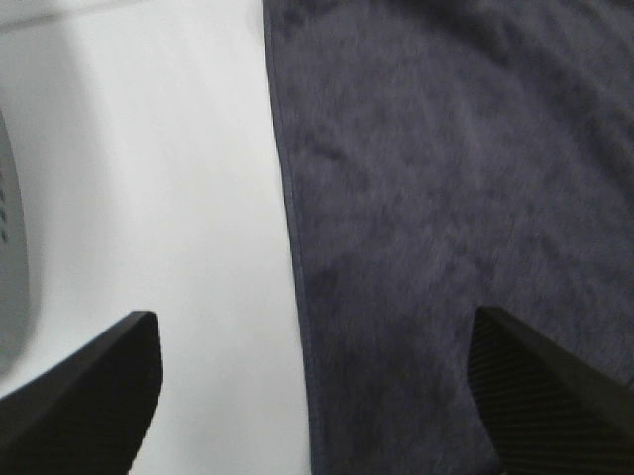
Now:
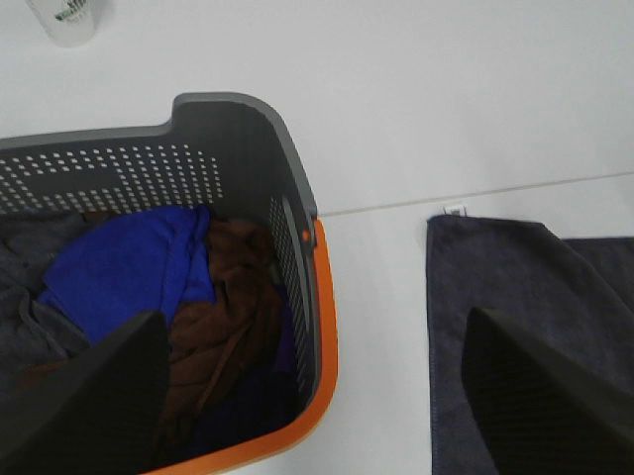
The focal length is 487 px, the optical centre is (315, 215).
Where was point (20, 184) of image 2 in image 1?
out of view
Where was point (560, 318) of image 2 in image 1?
[481, 99]
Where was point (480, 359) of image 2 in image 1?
on the gripper
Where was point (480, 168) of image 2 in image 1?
out of view
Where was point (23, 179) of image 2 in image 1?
out of view
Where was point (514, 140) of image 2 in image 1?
out of view
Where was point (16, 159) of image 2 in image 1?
out of view
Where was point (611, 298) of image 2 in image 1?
[551, 57]
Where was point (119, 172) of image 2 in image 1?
out of view
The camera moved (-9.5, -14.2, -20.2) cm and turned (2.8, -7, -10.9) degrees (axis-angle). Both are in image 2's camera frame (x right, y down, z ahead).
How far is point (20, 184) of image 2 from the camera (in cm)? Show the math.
Same point in image 1: out of view, so can't triangulate
Depth by eye ≈ 42.0 cm
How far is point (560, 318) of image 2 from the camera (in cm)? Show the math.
Same point in image 1: (481, 99)
Lens distortion: small
With the camera's turn undone = (481, 99) rotated by (-2.8, 7, 10.9) degrees = (566, 159)
Disparity in y = 159 − 318 = -159 px
Pixels from centre = 159 − 215 = -56 px
Depth = (focal length × move down − pixels from centre × move ahead) / disparity = (487 × (-14.2) − (-56) × (-20.2)) / (-159) = (-6915.4 − 1131.2) / (-159) = -8046.6 / (-159) = 50.6 cm
